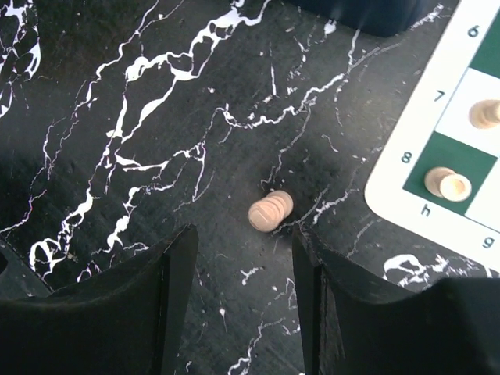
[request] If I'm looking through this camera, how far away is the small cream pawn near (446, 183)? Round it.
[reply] approximately 16 cm
